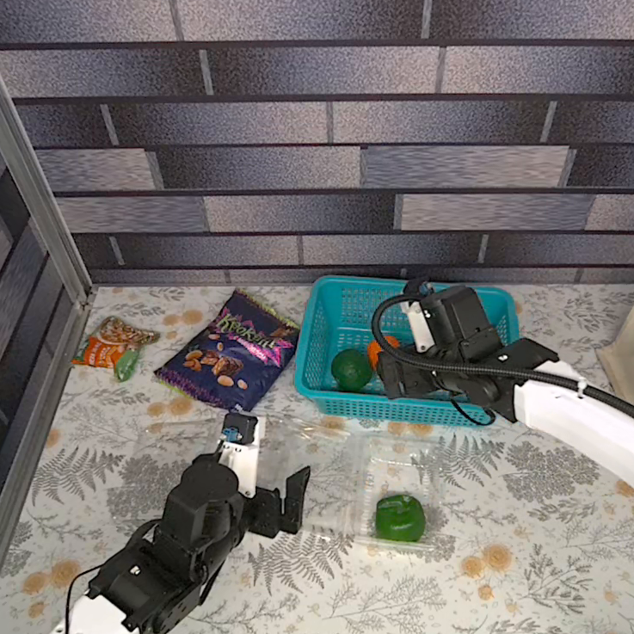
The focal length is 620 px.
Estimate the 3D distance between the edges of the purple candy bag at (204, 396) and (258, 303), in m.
0.206
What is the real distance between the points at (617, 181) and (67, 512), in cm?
106.0
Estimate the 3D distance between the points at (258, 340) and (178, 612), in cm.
55.5
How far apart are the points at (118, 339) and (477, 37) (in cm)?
76.8
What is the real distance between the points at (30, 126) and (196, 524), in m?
0.759
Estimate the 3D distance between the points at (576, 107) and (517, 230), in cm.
25.1
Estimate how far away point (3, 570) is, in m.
0.888
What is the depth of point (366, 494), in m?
0.960
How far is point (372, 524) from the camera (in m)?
0.900
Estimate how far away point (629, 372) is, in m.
1.070
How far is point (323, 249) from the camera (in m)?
1.214
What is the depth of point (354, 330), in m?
1.153
